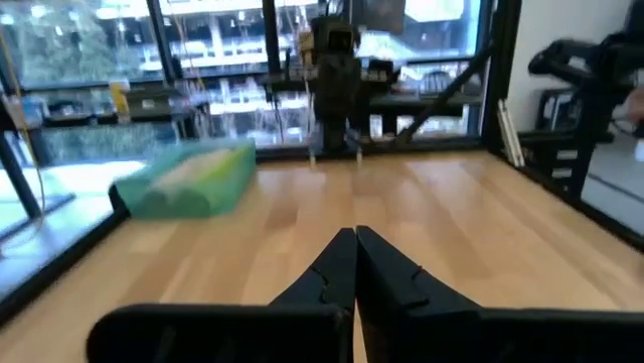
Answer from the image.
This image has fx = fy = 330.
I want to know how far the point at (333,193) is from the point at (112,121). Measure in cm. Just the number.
175.8
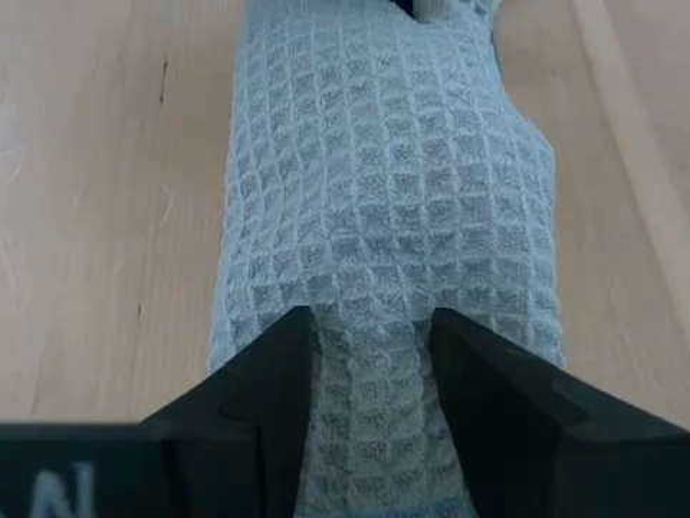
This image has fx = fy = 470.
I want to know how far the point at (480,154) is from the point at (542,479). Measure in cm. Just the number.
7.4
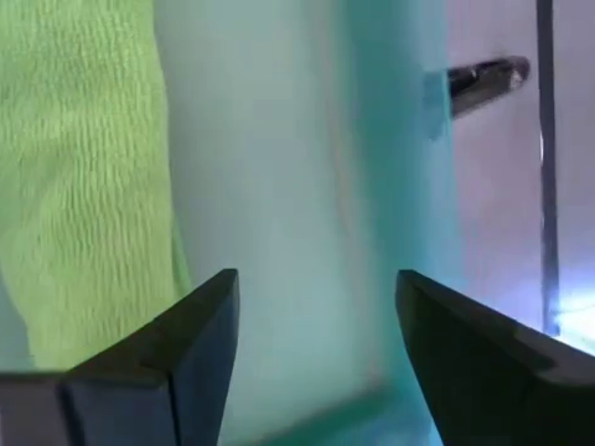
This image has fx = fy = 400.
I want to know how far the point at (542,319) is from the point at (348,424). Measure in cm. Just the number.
15.2
